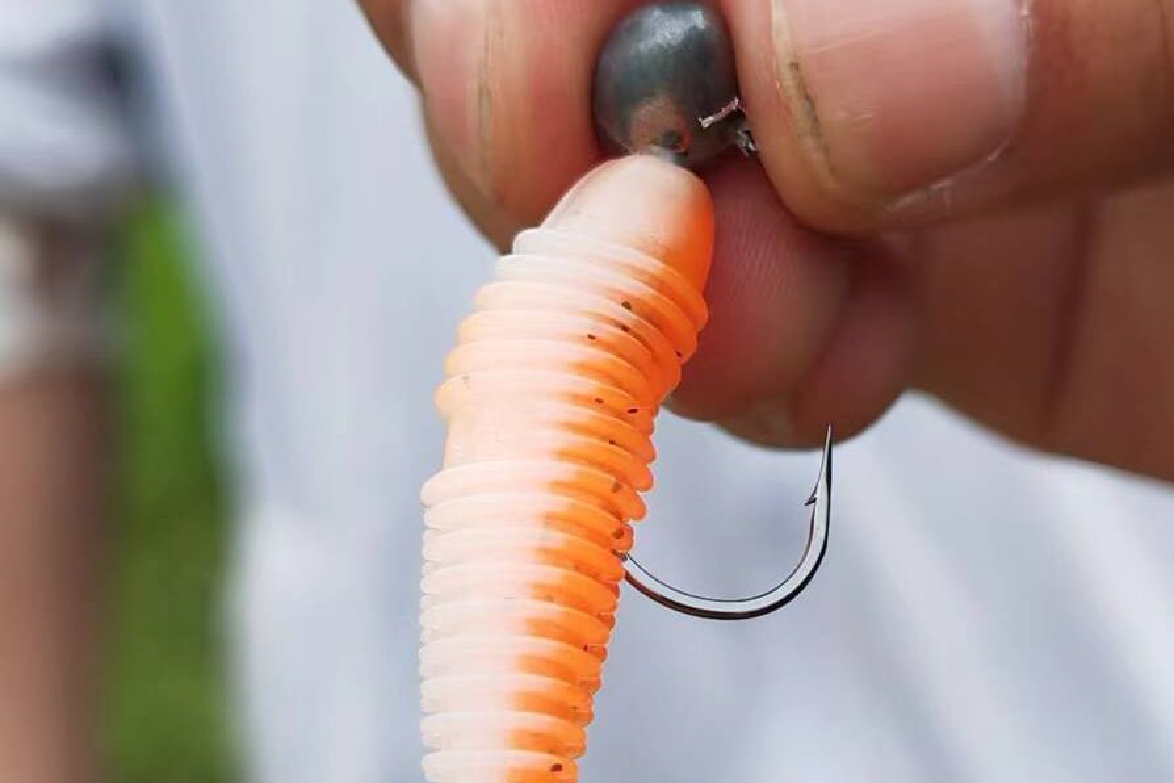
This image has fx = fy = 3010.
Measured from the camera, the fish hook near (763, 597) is 0.191 m away.
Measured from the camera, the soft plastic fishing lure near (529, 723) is 0.169 m away.
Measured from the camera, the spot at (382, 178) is 0.266 m away.
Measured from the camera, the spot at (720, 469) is 0.264 m away.
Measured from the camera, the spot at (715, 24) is 0.182 m away.
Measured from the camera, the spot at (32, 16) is 0.286 m away.
